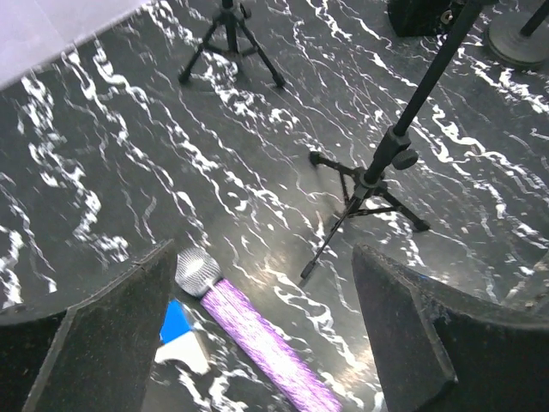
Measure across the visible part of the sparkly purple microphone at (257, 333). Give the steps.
True size ≈ 3.7 cm
Opposite edges: (243, 348), (268, 324)
Apparent size = sqrt((268 - 243)^2 + (348 - 324)^2) = 35 px
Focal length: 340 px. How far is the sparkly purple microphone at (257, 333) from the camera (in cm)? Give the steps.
Depth = focal length * true size / apparent size = 340 * 3.7 / 35 = 35.9 cm
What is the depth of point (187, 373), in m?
0.383
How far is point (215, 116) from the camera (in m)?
0.499
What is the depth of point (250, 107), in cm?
50.4
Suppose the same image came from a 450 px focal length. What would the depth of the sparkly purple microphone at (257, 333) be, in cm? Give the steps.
Depth = focal length * true size / apparent size = 450 * 3.7 / 35 = 47.6 cm
